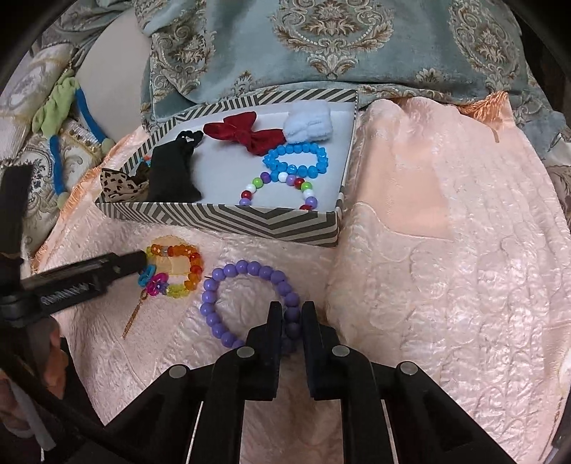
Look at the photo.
Of the pair the spot at pixel <144, 105> and the spot at pixel <326, 342>, the one farther out is the spot at pixel <144, 105>.
In this image, the spot at pixel <181, 297> is behind the spot at pixel <248, 430> by roughly 60 mm.
From the viewpoint of this photo, the spot at pixel <335, 129> is 225 mm away.
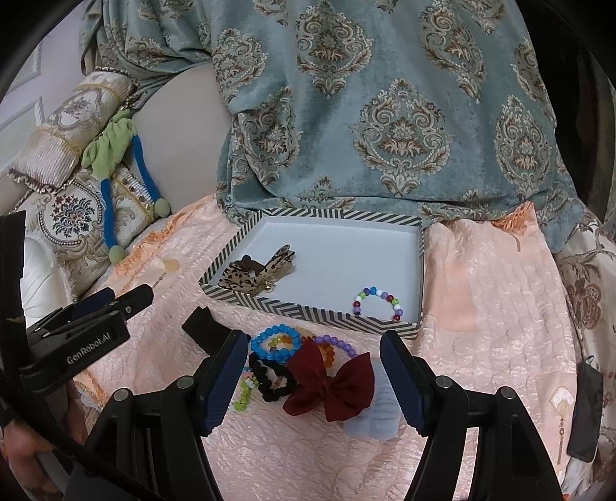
Of the pair the spot at pixel <277, 344> and the spot at pixel <131, 192>, the one farther out is the spot at pixel <131, 192>.
In this image, the spot at pixel <392, 168> is behind the spot at pixel <238, 446> by roughly 248 mm.
From the viewpoint of this photo, the spot at pixel <380, 86> is 374 mm away.
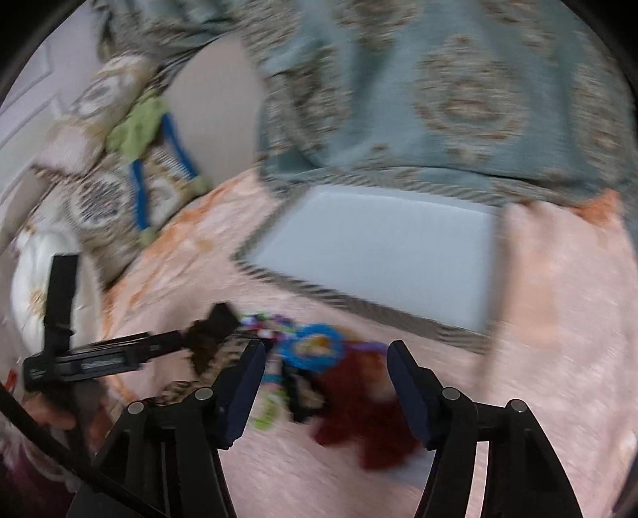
Of the pair the spot at pixel <288, 270> and the spot at pixel <410, 399>, the one farther out is the spot at pixel <288, 270>.
In this image, the spot at pixel <276, 96> is behind the spot at pixel <222, 457> by roughly 218 mm.
From the viewpoint of this photo, the spot at pixel <432, 327> is 189 mm away.
